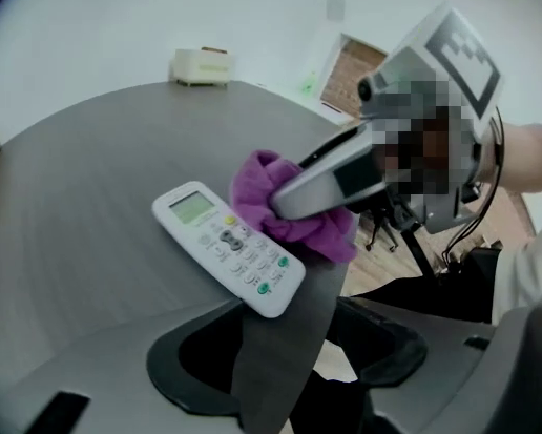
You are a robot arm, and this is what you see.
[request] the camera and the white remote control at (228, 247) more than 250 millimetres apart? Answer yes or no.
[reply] no
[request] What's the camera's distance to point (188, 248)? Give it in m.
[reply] I'd estimate 0.103 metres.
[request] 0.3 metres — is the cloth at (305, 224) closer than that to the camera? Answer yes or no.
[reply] yes
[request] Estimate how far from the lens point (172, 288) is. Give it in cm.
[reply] 9.8 centimetres from the camera.
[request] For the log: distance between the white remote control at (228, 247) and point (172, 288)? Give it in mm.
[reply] My estimate is 50 millimetres.
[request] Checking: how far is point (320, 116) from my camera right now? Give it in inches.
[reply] Point (320, 116) sits about 25.6 inches away.
